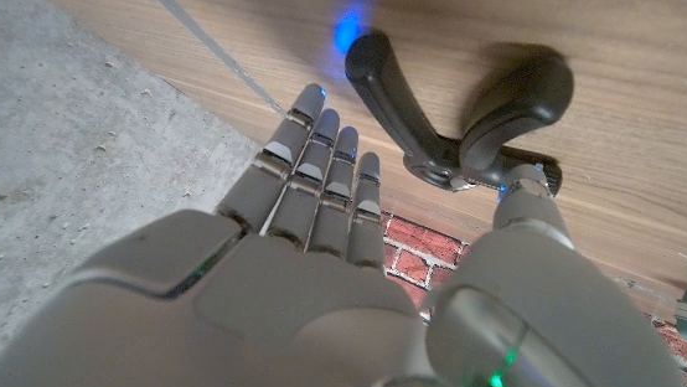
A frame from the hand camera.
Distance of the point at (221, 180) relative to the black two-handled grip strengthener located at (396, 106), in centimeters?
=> 48.5 centimeters
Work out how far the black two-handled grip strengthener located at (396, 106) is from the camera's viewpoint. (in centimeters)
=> 13.6 centimeters
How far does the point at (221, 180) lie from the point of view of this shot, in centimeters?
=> 54.2 centimeters
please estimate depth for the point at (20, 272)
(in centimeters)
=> 32.7 centimeters
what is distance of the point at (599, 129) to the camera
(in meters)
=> 0.118 meters
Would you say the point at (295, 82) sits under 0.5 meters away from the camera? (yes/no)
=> yes
